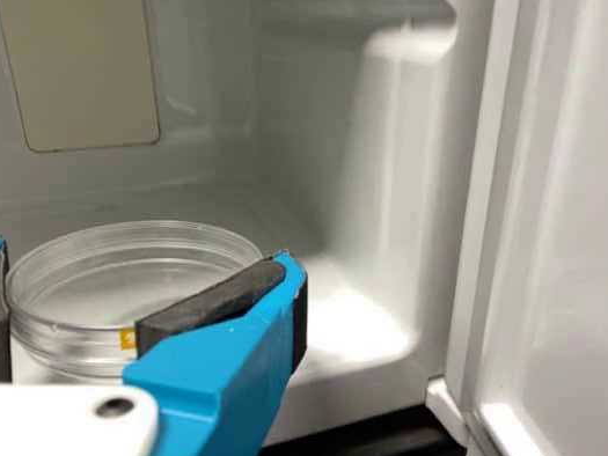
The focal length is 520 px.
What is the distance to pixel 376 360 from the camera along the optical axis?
24.7 cm

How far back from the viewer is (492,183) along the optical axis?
188mm

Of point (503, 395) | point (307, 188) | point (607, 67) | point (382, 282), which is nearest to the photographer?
point (607, 67)

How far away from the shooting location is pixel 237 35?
1.418 ft

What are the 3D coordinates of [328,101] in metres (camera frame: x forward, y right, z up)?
(0.309, 0.014, 0.075)

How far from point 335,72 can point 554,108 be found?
0.508 ft

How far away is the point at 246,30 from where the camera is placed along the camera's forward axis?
433 millimetres

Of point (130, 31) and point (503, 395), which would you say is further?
point (130, 31)

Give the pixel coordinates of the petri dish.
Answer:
(109, 285)

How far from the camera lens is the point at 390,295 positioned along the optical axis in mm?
263

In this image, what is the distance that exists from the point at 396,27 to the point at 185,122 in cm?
26.5

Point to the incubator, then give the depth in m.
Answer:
(381, 176), 0.253 m

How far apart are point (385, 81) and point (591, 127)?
0.110 meters

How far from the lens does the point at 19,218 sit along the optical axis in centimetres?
39.8

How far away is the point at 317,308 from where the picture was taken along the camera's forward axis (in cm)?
28.2

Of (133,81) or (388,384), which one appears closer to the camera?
(388,384)

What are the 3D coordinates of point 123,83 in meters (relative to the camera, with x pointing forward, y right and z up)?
(0.414, -0.146, 0.116)

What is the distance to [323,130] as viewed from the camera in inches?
12.70

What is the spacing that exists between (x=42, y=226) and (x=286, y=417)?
0.823 ft
